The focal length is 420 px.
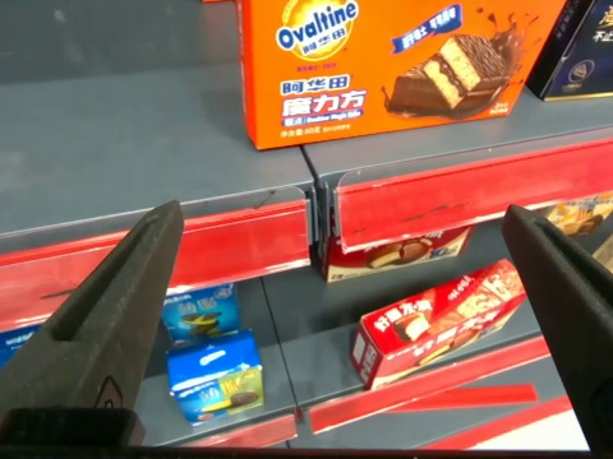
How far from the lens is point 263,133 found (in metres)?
0.235

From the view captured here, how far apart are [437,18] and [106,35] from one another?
260mm

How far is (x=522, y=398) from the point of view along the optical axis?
71.9cm

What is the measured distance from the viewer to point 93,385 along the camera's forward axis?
7.3cm

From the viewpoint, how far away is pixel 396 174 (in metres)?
0.243

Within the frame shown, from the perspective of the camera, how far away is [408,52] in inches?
8.69

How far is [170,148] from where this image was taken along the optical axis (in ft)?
0.809

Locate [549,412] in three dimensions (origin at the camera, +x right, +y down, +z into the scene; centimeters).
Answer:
(44.6, 33.6, 74.5)

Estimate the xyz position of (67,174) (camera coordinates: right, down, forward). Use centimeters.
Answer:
(-13.1, -3.1, 23.1)

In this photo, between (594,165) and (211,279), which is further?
(594,165)

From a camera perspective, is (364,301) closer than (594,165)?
No

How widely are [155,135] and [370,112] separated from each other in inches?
5.15

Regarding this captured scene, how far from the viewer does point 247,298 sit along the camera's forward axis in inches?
24.85

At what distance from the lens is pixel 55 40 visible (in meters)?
0.323

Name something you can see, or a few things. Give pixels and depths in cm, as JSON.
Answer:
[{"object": "orange box", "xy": [355, 64], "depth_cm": 21.7}]

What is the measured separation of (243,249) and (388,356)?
31.6 centimetres

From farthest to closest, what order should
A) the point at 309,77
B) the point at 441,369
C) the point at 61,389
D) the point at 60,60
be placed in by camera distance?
the point at 441,369, the point at 60,60, the point at 309,77, the point at 61,389

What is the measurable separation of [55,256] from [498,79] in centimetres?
26.5
